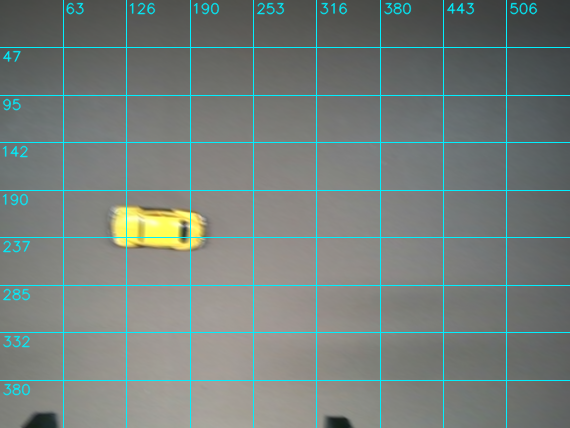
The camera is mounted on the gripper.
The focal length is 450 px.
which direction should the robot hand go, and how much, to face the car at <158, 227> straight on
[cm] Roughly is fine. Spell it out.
Left six centimetres, up six centimetres.
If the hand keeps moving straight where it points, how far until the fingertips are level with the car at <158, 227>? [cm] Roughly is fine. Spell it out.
Thirty-six centimetres.
